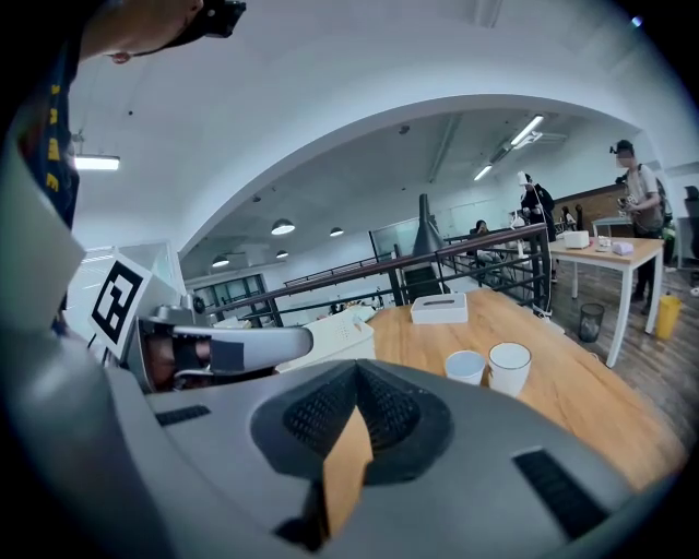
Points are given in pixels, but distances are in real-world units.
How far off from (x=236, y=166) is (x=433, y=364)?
2.413 metres

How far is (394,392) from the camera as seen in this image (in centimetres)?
6.9

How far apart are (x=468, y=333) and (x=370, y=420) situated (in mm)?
507

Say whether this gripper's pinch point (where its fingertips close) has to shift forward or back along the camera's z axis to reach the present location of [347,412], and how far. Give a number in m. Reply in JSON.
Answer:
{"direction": "back", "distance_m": 0.018}

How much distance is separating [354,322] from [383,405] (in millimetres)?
425

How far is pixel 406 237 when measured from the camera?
20.402ft

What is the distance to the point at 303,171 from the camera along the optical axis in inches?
127.60

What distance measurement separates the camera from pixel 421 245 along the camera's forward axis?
615mm

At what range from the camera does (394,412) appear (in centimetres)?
6.7

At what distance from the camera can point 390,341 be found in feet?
1.832

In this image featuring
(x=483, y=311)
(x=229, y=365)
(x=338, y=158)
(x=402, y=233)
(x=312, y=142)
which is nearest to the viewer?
(x=229, y=365)

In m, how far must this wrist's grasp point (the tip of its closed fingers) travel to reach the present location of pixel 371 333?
0.268

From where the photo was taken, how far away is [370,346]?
360mm

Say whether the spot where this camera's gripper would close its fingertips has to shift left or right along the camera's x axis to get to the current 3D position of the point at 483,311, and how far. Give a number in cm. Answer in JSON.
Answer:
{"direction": "right", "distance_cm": 48.8}

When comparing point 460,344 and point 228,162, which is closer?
point 460,344

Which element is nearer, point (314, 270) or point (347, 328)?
point (347, 328)

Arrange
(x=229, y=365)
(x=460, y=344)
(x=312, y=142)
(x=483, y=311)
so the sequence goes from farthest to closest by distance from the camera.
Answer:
(x=312, y=142)
(x=483, y=311)
(x=460, y=344)
(x=229, y=365)

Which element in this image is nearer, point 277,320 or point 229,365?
point 229,365

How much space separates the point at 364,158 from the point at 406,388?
4362mm

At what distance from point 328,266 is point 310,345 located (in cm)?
660.4

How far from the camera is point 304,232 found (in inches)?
237.26

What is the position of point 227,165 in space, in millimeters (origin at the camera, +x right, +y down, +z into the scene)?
(-1574, -1377, 1454)

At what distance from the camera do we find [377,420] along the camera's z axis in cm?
7.8

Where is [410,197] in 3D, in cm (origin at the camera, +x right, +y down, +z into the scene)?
(188.8, -290.0, 535.7)

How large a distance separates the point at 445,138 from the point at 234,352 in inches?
186.12

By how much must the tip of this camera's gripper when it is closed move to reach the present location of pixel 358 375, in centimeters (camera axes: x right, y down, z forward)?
(0.8, 0.9, -1.1)

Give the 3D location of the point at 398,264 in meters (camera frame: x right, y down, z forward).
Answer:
(0.294, -0.098, 1.153)
